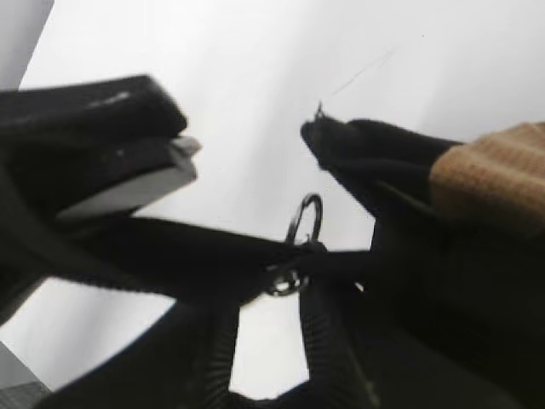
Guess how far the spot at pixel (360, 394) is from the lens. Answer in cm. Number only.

5.6

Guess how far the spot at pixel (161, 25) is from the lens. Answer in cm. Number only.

40.1

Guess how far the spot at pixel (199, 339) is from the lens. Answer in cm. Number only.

7.3

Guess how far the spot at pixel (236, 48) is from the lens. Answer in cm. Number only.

35.6

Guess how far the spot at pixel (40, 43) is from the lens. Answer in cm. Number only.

49.0

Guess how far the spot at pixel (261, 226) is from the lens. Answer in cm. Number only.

31.9

